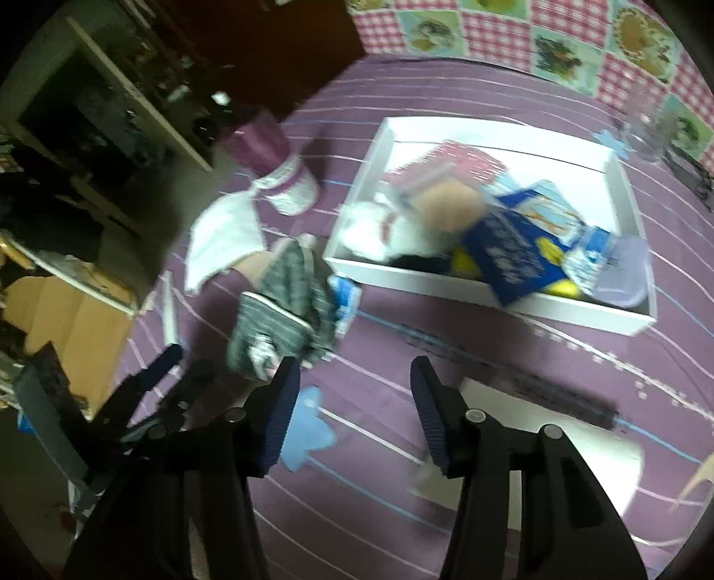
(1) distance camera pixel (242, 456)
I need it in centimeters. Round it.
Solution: 6 cm.
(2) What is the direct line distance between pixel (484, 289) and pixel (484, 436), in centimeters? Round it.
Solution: 12 cm.
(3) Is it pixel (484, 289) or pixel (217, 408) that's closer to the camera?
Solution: Pixel (484, 289).
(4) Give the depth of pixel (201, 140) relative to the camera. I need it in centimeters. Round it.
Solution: 181 cm.
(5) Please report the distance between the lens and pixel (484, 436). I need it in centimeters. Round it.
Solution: 7 cm.
